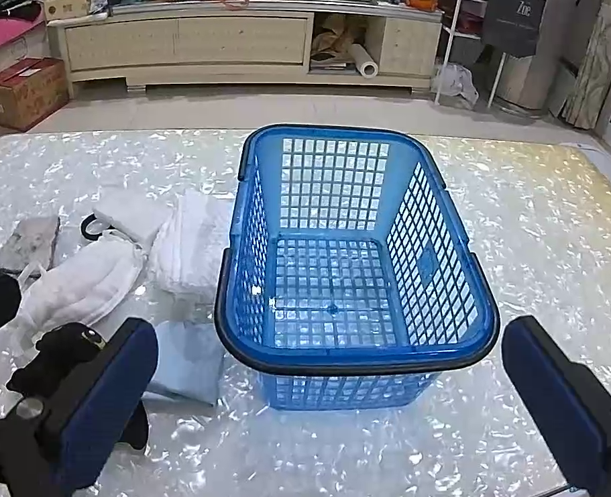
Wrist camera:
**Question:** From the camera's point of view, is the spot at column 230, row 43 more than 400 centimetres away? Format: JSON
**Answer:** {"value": false}

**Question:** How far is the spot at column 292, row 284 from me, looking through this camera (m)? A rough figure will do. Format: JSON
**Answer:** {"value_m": 0.43}

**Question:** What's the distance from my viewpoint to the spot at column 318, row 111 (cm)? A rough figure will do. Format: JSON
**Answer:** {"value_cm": 162}

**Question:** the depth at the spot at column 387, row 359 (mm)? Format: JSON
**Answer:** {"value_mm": 224}

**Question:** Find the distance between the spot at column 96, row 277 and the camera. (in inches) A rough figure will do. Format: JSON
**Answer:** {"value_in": 15}

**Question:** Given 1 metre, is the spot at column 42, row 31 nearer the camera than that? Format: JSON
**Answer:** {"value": false}

